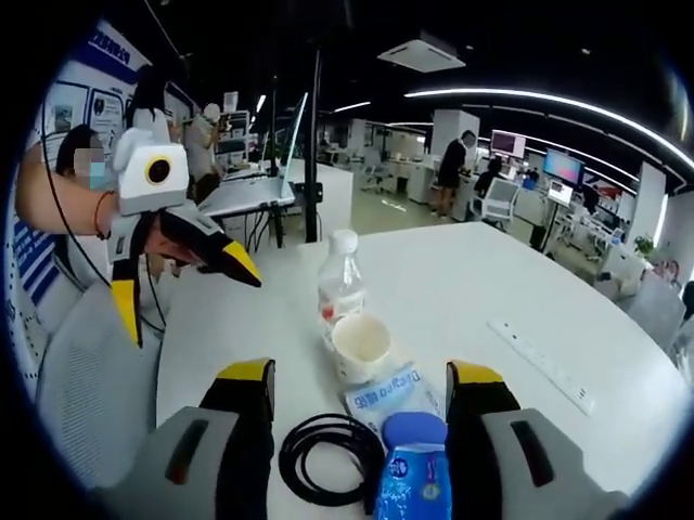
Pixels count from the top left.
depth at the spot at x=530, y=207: 329.4 cm.
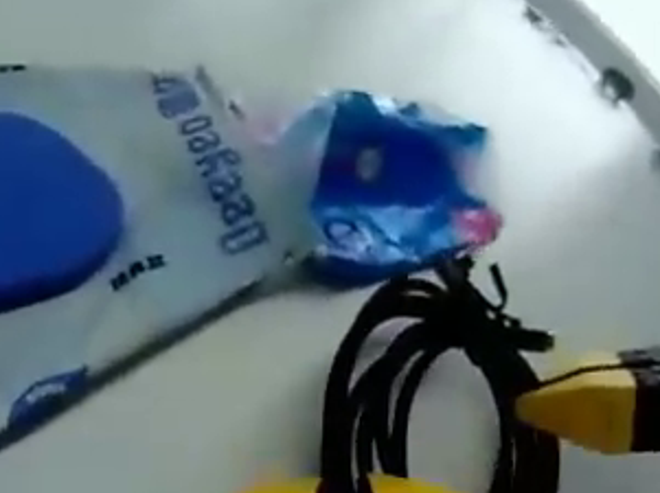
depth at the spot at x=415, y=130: 21.9 cm.
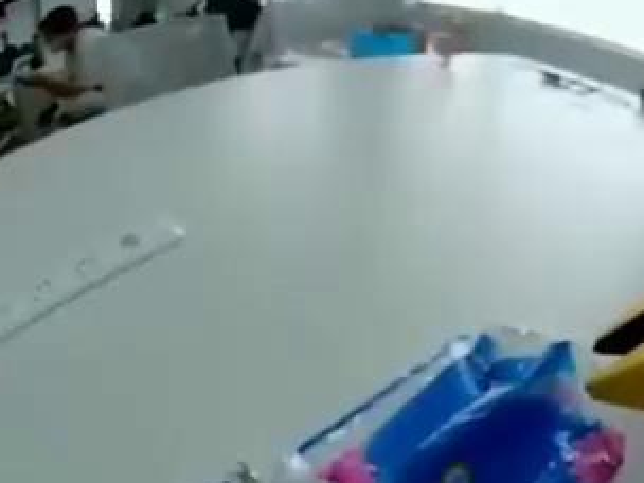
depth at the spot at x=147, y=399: 21.6 cm.
